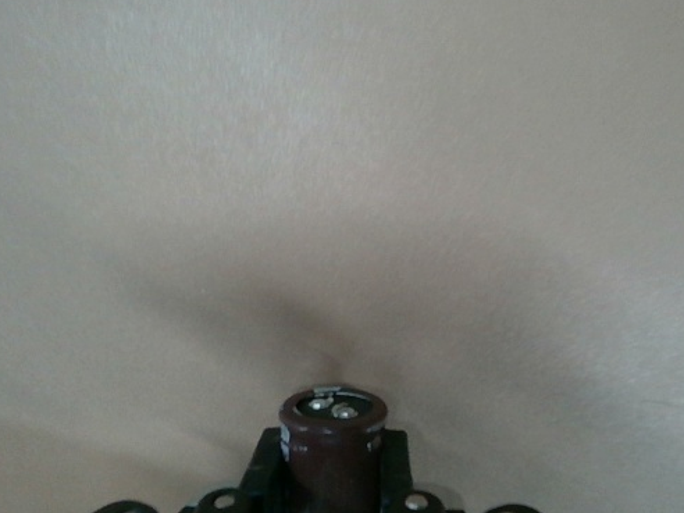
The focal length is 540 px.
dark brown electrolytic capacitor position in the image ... [332, 424]
